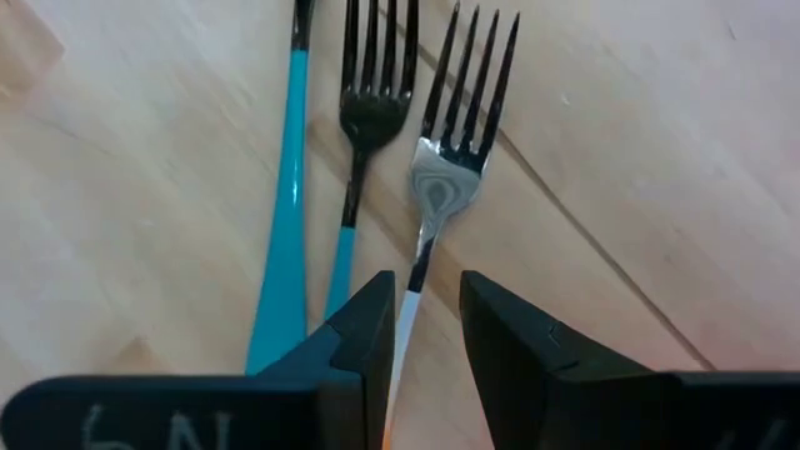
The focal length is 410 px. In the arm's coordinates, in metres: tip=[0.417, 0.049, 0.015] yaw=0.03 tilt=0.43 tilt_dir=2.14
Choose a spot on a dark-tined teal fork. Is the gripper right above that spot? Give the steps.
Dark-tined teal fork: pixel (361, 139)
Going straight down, the gripper lands at: (447, 282)
Error right in the image: about -0.027 m
Error up in the image: about 0.046 m
Image right, in the arm's axes = (cos(yaw), sin(yaw)) = (cos(0.03), sin(0.03)) = (1.000, 0.030)
Image up, in the arm's axes = (-sin(yaw), cos(yaw)) = (-0.030, 1.000)
Move = error right * image right + error up * image up = -0.027 * (1.000, 0.030) + 0.046 * (-0.030, 1.000) = (-0.028, 0.045) m
Goal = tip + move = (0.417, 0.049) + (-0.028, 0.045) = (0.389, 0.094) m
Distance to move = sqrt((-0.028)^2 + 0.045^2) = 0.053 m
Lined up (within 0.02 m)? 0.053 >= 0.02, so no
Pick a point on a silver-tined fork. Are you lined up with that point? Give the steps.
Silver-tined fork: pixel (449, 176)
Going straight down, the gripper lands at: (447, 282)
Error right in the image: about 0.001 m
Error up in the image: about 0.033 m
Image right, in the arm's axes = (cos(yaw), sin(yaw)) = (cos(0.03), sin(0.03)) = (1.000, 0.030)
Image up, in the arm's axes = (-sin(yaw), cos(yaw)) = (-0.030, 1.000)
Move = error right * image right + error up * image up = 0.001 * (1.000, 0.030) + 0.033 * (-0.030, 1.000) = (0.000, 0.033) m
Goal = tip + move = (0.417, 0.049) + (0.000, 0.033) = (0.417, 0.082) m
Distance to move = sqrt(0.000^2 + 0.033^2) = 0.033 m
Lined up (within 0.02 m)? 0.033 >= 0.02, so no
